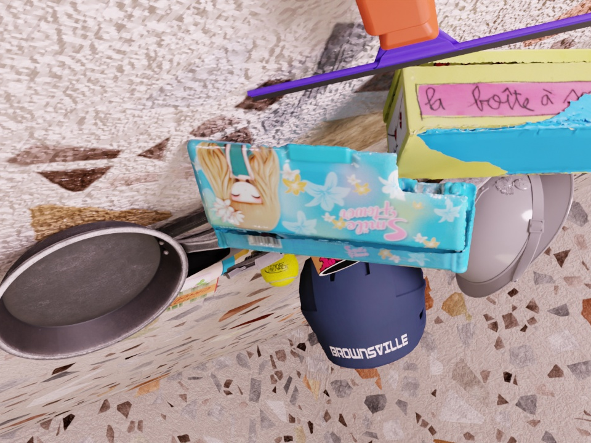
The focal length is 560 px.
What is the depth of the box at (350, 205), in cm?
48.2
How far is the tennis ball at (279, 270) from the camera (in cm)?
96.5
